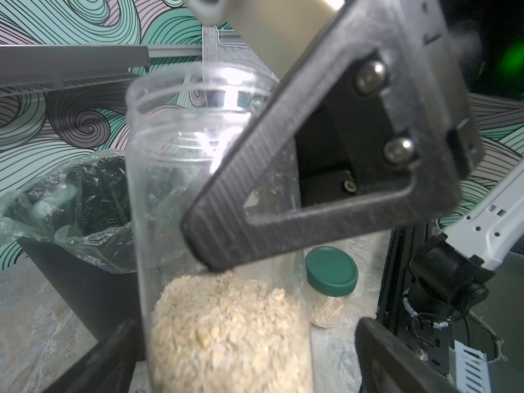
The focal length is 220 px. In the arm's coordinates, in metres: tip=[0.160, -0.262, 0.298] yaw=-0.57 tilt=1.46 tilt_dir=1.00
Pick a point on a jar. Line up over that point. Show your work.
Jar: at (332, 268)
Going straight down, the gripper lands at: (246, 325)
Error right in the image ~ 0.137 m
Error up in the image ~ 0.185 m
Image right, in the arm's axes = (cos(yaw), sin(yaw)) = (cos(-0.57), sin(-0.57)) = (0.842, -0.540)
Image up, in the arm's axes = (-sin(yaw), cos(yaw)) = (0.540, 0.842)
Move = error right * image right + error up * image up = 0.137 * (0.842, -0.540) + 0.185 * (0.540, 0.842) = (0.215, 0.082) m
New position = tip + move = (0.160, -0.262) + (0.215, 0.082) = (0.375, -0.180) m
Length of the move = sqrt(0.215**2 + 0.082**2) = 0.230 m
Already lined up (within 0.02 m)? 0.230 >= 0.02, so no
